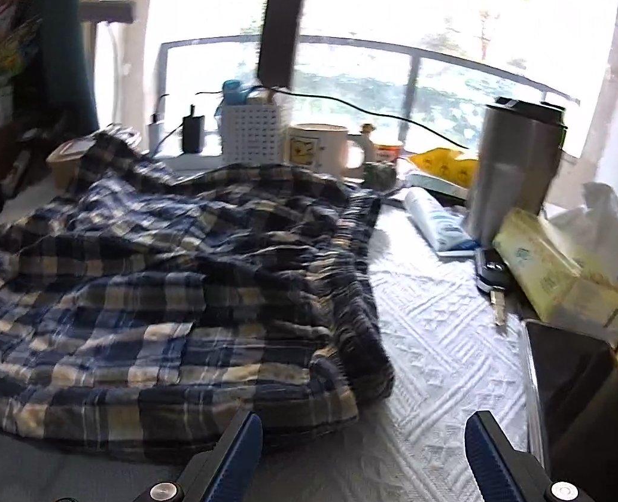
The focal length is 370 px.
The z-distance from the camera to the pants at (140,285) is 23 centimeters.
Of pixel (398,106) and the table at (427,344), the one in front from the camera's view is the table at (427,344).
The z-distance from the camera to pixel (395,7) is 168 centimeters.
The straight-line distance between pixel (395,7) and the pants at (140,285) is 208 centimeters.
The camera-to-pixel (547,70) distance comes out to 160 centimeters.
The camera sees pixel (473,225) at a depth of 35 centimeters.
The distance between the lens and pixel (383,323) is 24 centimeters.
